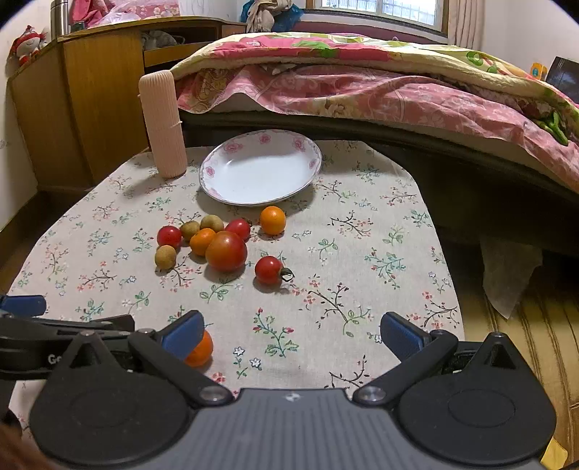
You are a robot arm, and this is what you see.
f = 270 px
Okay, the bed at <362, 80> versus the point at <126, 442>: which one's closer to the camera? Answer: point at <126, 442>
Can you estimate how far the point at <217, 229> is from the bed at <362, 80>, in inches? A rough figure will do. Digits only. Answer: 13
Compute the norm of the vector from the point at <370, 234> to the point at <426, 251>. Give it in inches. A rough figure will do. Digits only. Answer: 3
Identify the one closer to the camera: the point at <370, 234> or the point at <290, 413>. Answer: point at <290, 413>
Depth of the point at <321, 32> from the viewer, in inches? A rough figure will do. Digits only. Answer: 80
